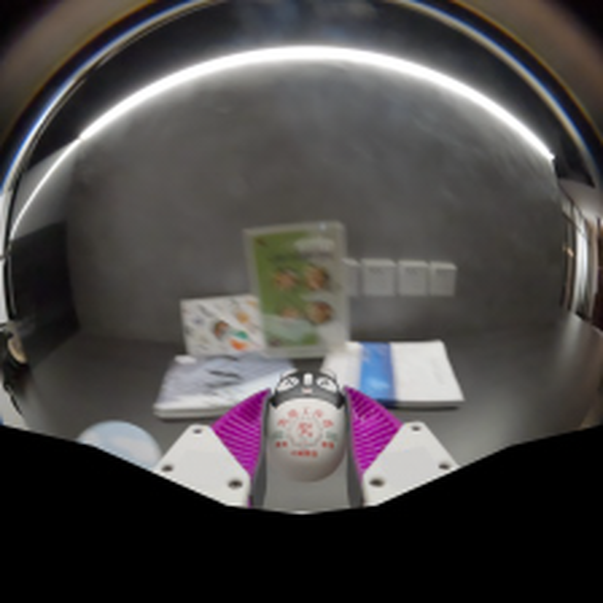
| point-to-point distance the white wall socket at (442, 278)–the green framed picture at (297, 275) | 42cm |
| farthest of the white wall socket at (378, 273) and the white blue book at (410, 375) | the white wall socket |
